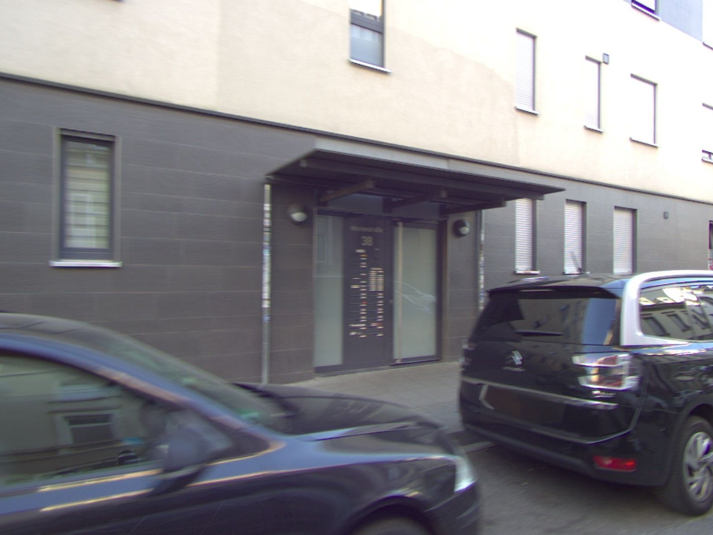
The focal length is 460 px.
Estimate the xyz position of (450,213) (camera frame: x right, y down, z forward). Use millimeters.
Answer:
(1536, -852, 7505)

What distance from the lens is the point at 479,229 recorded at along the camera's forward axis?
25.5ft

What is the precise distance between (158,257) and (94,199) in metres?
0.97

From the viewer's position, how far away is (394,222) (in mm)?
7146

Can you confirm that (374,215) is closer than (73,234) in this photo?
No

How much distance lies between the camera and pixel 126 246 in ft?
16.7

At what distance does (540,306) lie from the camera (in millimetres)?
3522

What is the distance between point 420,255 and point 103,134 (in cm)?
463

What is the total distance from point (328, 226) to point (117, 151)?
2.78m

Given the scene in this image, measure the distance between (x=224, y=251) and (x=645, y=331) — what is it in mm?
4391

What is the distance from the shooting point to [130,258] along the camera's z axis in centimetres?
511

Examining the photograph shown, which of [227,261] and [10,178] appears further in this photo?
[227,261]

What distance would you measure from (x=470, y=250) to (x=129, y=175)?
17.1ft

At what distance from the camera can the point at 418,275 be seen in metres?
7.46

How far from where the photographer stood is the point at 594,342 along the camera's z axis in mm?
3156

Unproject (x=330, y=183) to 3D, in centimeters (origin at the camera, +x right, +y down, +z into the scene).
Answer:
(-35, -107, 611)

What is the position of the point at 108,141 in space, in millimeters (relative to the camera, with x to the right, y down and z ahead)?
(-2755, -1336, 5073)

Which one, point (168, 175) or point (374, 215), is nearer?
point (168, 175)

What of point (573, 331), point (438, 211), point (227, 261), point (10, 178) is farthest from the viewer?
point (438, 211)

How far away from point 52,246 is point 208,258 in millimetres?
1590

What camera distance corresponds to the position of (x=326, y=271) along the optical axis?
6555mm

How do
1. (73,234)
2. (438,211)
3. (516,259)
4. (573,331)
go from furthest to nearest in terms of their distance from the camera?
1. (516,259)
2. (438,211)
3. (73,234)
4. (573,331)

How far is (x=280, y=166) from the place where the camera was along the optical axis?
18.1 ft
